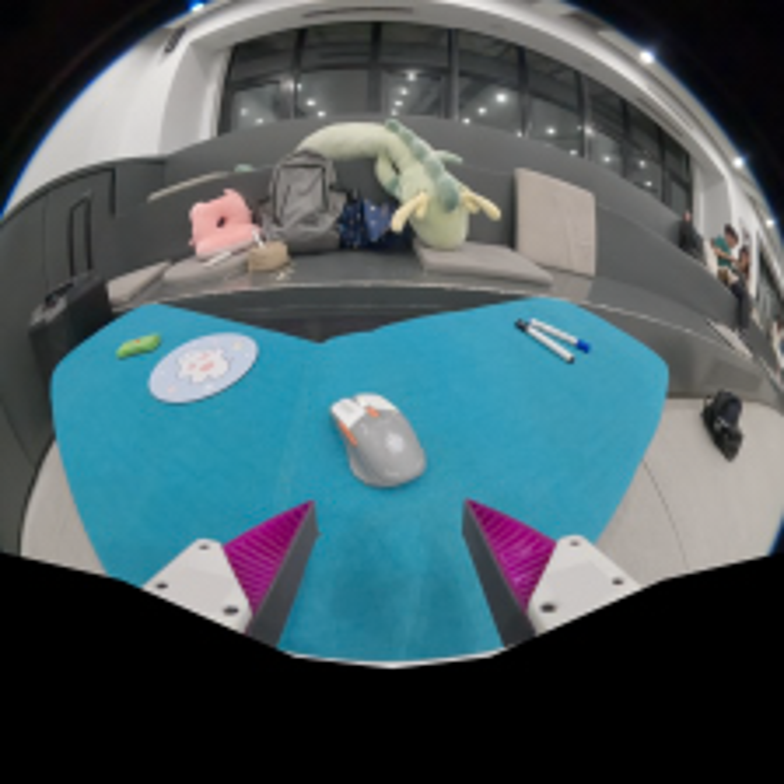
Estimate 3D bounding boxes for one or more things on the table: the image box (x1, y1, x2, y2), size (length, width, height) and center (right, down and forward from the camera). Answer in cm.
- gray computer mouse: [332, 396, 427, 486], [11.0, 6.0, 4.0], [-1.8, 4.7, 29.5] cm

